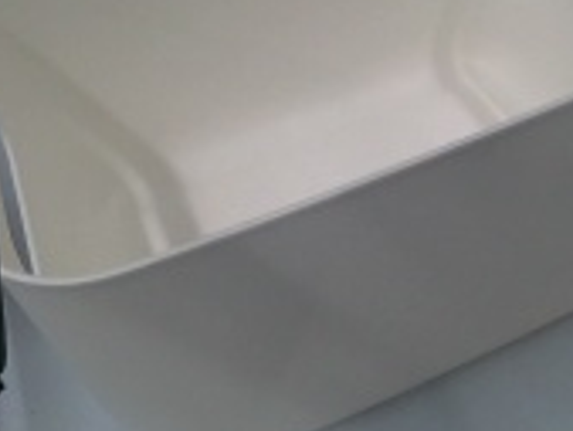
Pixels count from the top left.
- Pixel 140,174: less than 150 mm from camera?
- No.
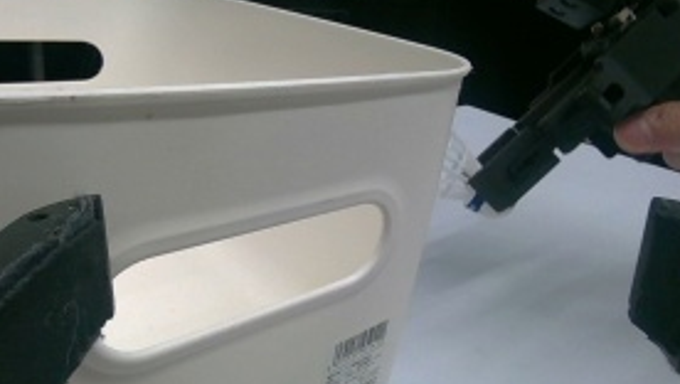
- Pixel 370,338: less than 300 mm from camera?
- Yes.
